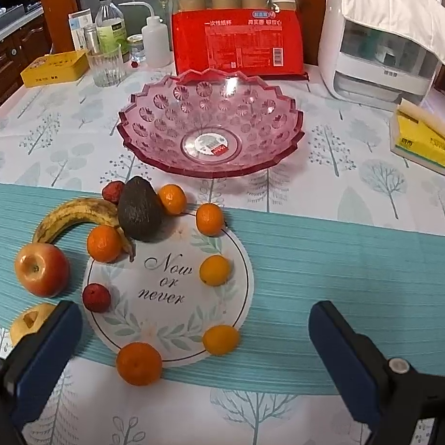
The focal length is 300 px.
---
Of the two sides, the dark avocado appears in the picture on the left.
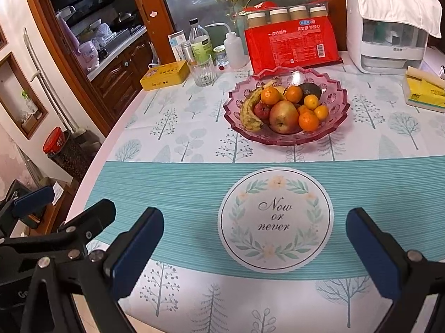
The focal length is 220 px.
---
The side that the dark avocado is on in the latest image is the right.
